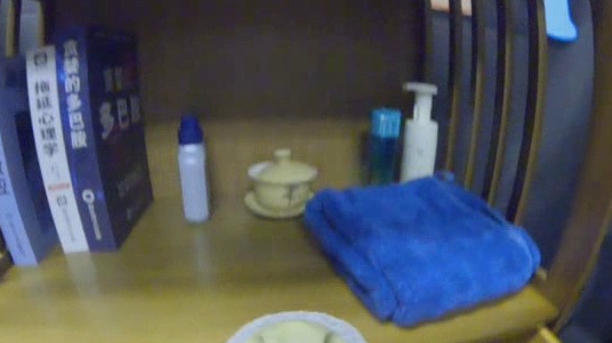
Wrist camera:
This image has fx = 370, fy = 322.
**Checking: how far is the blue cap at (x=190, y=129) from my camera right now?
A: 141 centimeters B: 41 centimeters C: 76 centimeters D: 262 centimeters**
B

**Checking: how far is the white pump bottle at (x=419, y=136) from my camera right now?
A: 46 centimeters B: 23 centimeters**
A

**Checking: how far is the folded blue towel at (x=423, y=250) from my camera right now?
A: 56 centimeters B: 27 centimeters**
B

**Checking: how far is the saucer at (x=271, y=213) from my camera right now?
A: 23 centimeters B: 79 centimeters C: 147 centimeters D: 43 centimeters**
D

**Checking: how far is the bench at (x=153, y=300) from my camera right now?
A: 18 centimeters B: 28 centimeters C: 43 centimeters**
B

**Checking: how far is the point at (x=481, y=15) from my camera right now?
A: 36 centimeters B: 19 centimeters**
A

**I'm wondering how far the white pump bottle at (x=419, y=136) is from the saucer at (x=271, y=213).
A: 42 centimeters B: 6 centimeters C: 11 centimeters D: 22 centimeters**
D

